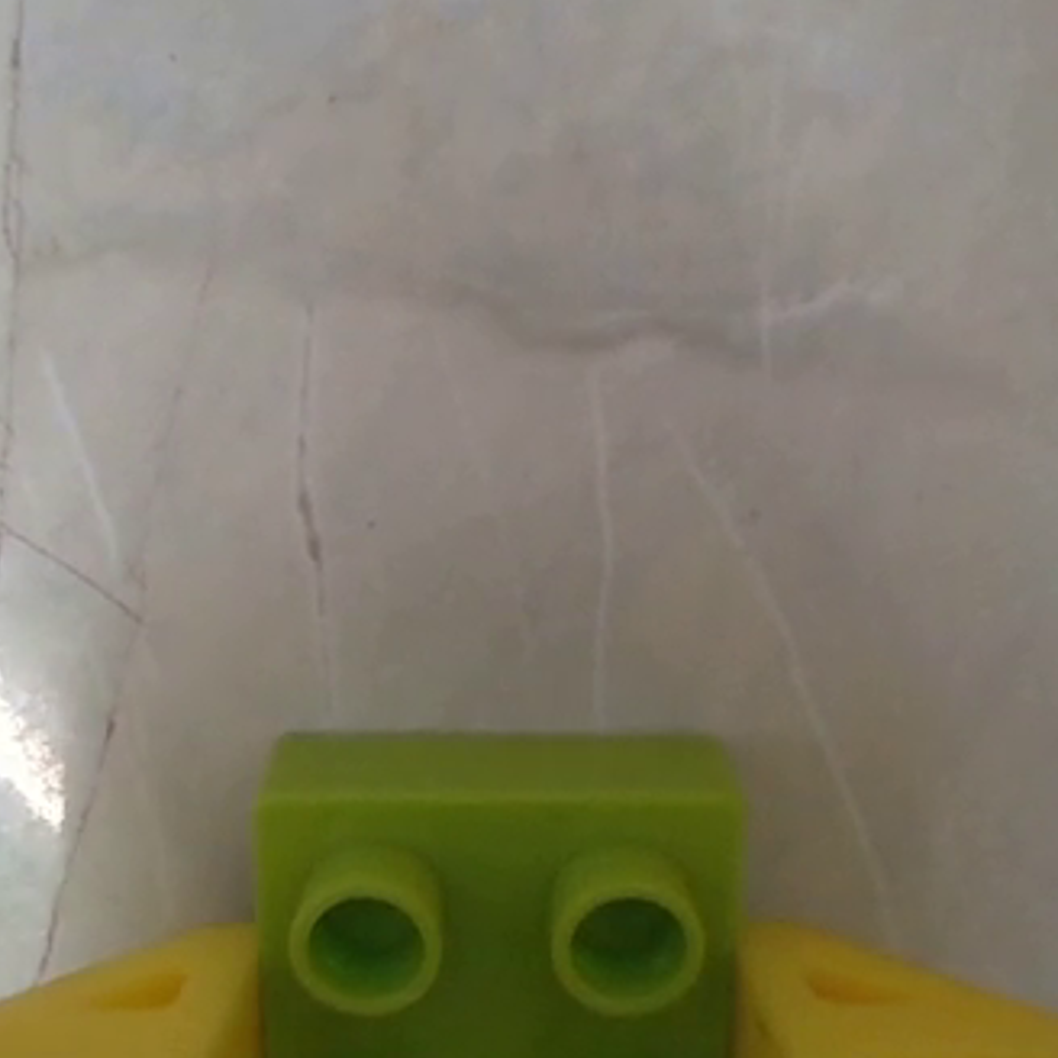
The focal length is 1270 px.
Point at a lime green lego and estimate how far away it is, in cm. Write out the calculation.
Pixel: (485, 904)
Edge pixels: (266, 1009), (730, 1009)
Size in pixels = 730 - 266 = 464 px
Physical size: about 3.1 cm
Depth = focal length * physical size / size in pixels = 1270 * 3.1 / 464 = 8.5 cm
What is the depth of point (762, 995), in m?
0.08
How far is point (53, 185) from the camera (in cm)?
8.0
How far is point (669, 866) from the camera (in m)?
0.08
